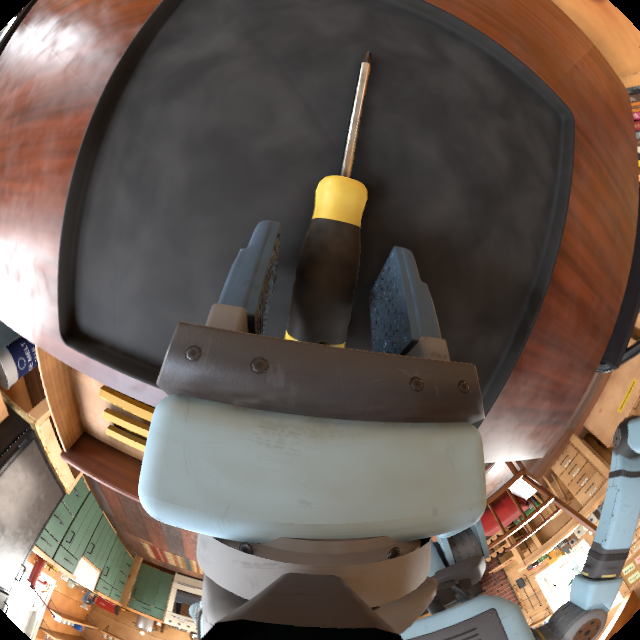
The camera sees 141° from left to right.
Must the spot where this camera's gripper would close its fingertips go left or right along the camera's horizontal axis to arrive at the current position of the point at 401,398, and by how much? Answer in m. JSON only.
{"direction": "right", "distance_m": 0.016}

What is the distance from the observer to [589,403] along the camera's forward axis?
4.583 ft

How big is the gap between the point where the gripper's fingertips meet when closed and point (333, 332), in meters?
0.036

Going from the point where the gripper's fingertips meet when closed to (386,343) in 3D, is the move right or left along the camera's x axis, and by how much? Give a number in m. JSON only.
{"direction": "right", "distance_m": 0.023}

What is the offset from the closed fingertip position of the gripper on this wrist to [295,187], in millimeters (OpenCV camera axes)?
(-19, -46, 6)

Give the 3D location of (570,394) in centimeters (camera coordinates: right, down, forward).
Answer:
(33.1, 9.8, 21.9)

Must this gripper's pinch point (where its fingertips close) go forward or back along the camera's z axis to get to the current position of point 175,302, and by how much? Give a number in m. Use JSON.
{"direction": "forward", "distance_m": 0.021}

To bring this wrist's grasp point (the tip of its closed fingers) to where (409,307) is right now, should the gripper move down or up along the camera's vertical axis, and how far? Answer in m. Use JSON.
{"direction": "down", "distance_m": 0.024}

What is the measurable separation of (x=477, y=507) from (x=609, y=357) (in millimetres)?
471

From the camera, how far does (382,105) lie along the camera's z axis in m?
0.119

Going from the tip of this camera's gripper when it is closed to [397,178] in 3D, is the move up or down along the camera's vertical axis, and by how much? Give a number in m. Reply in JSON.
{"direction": "up", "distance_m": 0.055}

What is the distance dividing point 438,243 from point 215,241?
0.450 feet

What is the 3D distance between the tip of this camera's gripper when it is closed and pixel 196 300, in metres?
0.087

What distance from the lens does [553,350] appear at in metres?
0.191

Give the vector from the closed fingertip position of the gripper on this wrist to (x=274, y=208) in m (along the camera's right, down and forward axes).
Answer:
(-0.031, -0.034, 0.009)

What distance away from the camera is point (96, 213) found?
124 mm

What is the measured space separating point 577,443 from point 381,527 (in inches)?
119.85

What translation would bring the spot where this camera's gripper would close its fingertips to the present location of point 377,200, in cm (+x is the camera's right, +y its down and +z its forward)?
(2.8, -4.1, 1.1)

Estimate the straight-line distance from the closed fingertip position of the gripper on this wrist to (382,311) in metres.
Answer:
0.036

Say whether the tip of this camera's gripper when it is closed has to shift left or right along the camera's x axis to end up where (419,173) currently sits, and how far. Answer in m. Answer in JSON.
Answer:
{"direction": "right", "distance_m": 0.056}
